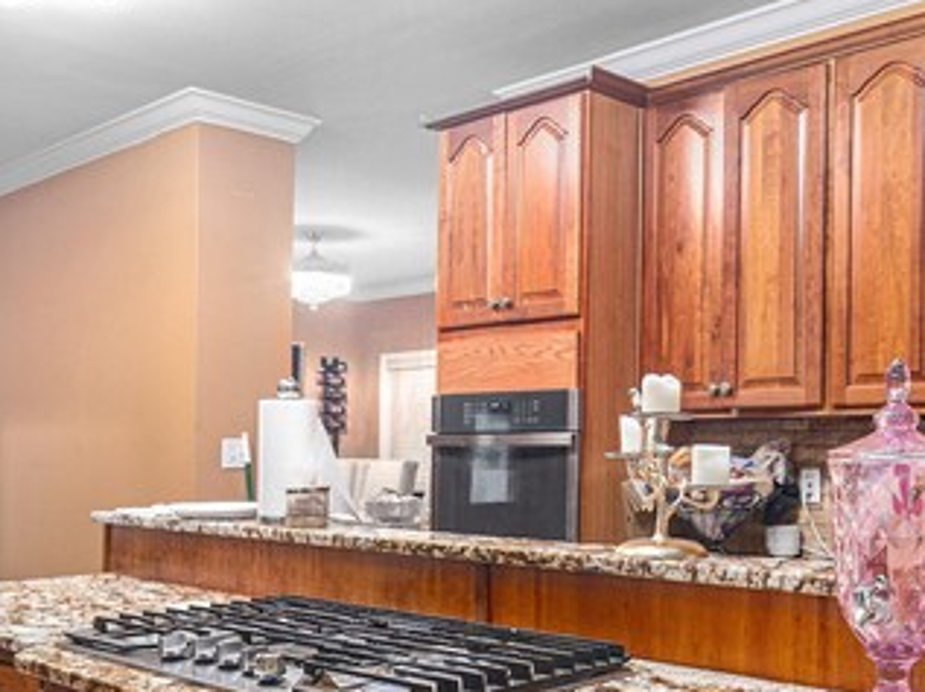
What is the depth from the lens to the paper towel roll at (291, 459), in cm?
255.7
